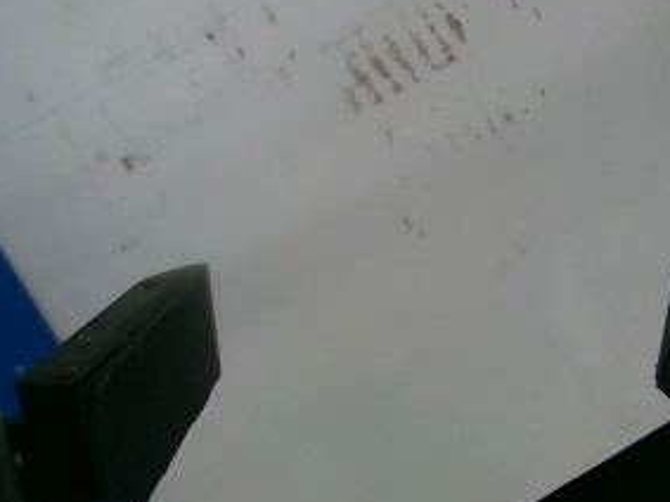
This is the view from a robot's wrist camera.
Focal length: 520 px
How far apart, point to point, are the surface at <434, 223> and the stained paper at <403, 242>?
Somewhere around 1.9 centimeters.
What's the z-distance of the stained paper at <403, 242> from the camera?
It's about 26.4 centimeters away.
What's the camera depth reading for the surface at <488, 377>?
It's 26.3 centimeters away.
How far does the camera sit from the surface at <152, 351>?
The camera is 7.9 centimeters from the surface at <152, 351>.
